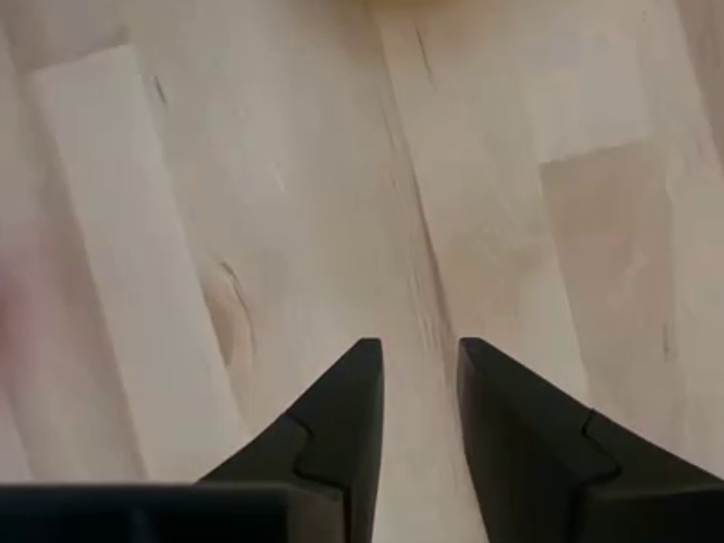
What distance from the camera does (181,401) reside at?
0.783ft

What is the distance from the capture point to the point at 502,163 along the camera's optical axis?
22.3 cm

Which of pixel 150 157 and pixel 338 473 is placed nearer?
pixel 338 473

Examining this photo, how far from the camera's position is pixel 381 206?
227mm

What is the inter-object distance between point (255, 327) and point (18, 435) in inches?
4.29

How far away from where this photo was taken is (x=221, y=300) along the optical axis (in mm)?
233

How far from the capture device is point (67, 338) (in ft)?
0.778

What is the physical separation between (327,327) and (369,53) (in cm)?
10.7

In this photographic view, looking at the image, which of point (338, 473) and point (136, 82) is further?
point (136, 82)

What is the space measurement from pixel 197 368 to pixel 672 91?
0.215 metres

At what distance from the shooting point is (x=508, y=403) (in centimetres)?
7.9

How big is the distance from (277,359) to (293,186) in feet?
0.227

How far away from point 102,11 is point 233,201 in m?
0.088

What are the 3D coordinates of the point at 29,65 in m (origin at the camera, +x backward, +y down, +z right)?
(-0.225, -0.080, -0.128)

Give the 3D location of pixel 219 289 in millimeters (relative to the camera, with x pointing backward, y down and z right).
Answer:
(-233, 7, -56)

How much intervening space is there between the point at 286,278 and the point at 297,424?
162 millimetres

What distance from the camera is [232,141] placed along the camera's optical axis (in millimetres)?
226

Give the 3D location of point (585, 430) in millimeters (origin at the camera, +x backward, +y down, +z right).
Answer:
(-70, 19, 27)

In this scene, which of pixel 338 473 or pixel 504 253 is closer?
pixel 338 473

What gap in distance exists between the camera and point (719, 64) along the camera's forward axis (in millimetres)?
215

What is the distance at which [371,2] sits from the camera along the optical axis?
218 millimetres
